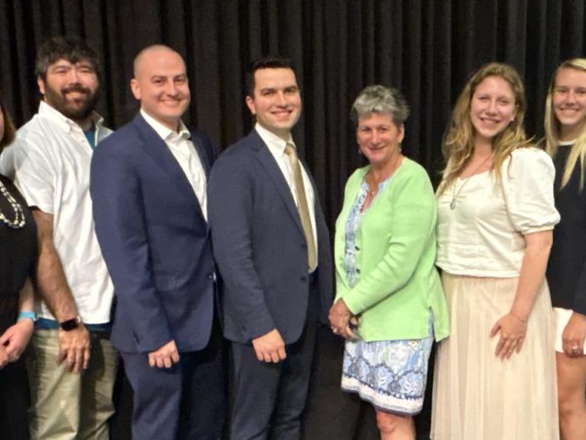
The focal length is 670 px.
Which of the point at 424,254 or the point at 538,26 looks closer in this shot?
the point at 424,254

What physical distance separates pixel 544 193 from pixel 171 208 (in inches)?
45.1

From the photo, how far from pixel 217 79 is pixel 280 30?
357mm

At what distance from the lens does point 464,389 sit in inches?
84.2

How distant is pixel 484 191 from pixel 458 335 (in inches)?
19.1

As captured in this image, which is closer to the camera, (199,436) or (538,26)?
(199,436)

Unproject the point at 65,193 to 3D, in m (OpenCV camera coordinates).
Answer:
(-0.69, -0.08, 2.19)

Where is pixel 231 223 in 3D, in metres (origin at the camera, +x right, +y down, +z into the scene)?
(-0.18, 0.01, 2.08)

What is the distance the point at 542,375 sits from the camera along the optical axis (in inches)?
81.4

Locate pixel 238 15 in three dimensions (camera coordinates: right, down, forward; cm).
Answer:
(-22, -89, 302)

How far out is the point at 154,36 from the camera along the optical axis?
299 centimetres

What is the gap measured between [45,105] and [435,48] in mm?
1671

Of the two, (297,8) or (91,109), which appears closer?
(91,109)

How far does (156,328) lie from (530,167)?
4.08ft

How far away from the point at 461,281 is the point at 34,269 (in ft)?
4.21

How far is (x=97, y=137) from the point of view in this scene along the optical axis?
2.34 m

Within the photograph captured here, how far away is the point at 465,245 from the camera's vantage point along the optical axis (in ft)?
6.87

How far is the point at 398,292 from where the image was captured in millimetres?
2075

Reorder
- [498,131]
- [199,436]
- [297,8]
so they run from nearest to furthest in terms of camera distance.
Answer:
[498,131] < [199,436] < [297,8]

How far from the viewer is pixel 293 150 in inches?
88.4

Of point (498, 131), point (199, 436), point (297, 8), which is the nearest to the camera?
point (498, 131)

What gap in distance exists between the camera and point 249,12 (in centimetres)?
301

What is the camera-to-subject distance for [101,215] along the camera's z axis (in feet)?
6.80
